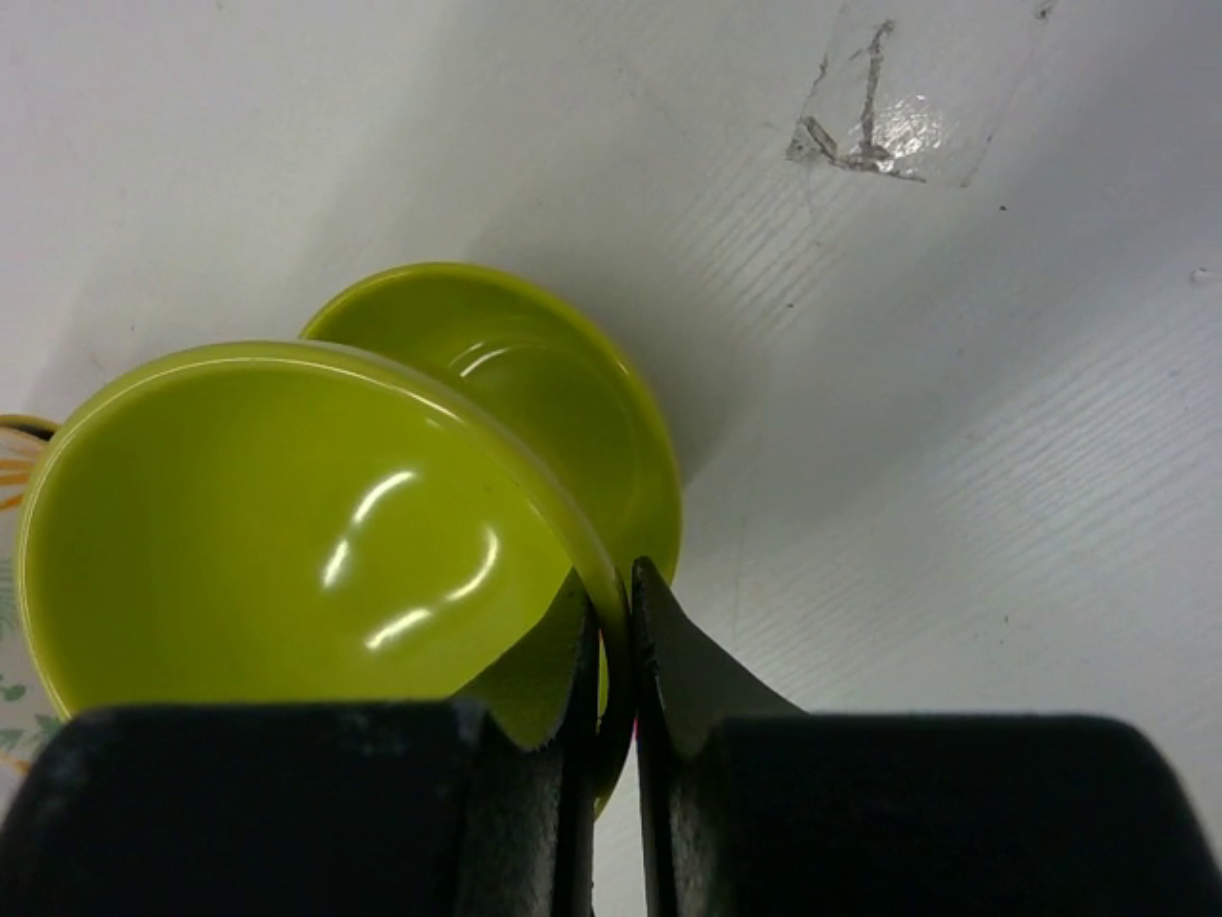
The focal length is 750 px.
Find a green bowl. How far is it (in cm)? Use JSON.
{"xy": [260, 520], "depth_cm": 16.1}
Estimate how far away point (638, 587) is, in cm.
12.8
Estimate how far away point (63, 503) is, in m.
0.131
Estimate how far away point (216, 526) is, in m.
0.156
